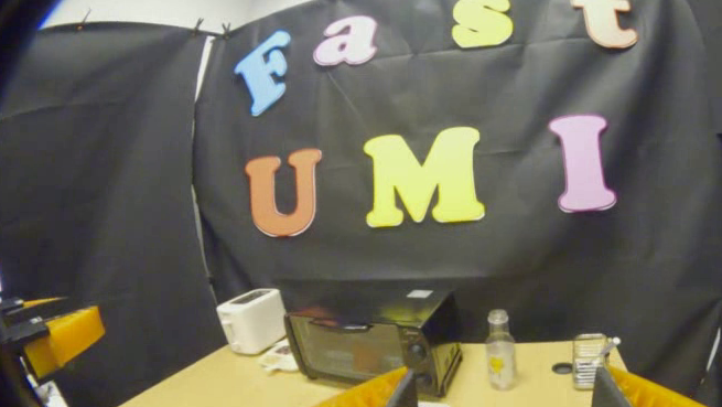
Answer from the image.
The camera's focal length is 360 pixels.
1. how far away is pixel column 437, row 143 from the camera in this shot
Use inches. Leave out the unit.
40.1
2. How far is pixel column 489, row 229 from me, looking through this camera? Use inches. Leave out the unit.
36.4
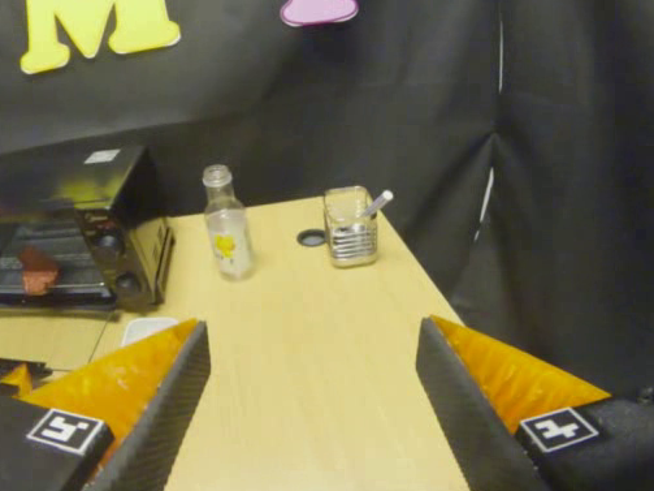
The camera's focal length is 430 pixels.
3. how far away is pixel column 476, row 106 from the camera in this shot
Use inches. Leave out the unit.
36.9
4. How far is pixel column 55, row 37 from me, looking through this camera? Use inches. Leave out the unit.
24.0
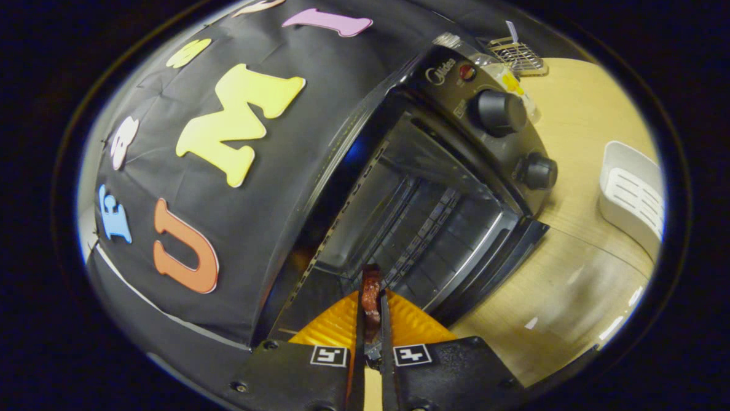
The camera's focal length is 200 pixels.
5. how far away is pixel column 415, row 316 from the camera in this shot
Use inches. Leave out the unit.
3.5
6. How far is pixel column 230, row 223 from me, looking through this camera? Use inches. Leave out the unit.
17.3
